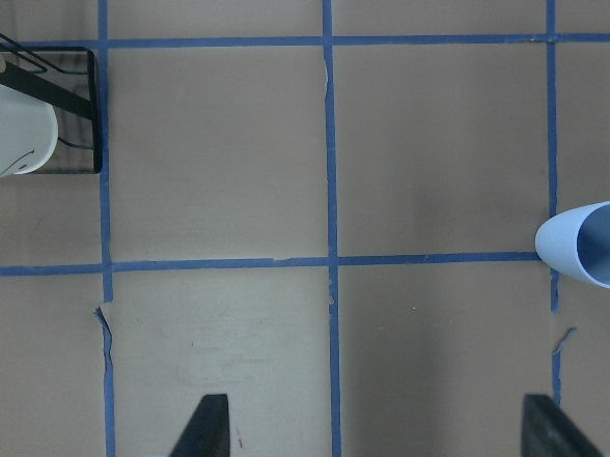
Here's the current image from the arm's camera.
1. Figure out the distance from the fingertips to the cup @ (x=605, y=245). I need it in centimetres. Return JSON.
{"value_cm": 42.6}
